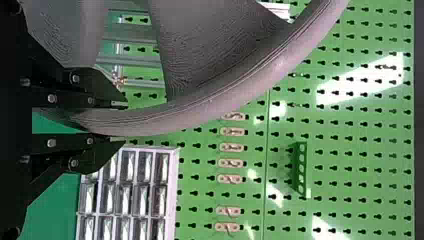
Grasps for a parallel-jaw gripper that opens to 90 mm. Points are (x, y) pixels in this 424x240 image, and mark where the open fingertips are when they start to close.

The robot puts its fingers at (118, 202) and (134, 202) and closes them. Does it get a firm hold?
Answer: Yes

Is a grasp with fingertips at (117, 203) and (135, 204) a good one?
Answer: Yes

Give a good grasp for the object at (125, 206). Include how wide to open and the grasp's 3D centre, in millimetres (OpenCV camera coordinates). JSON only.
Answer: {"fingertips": [[118, 200], [135, 199]], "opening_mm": 41, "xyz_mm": [-206, 187, 515]}

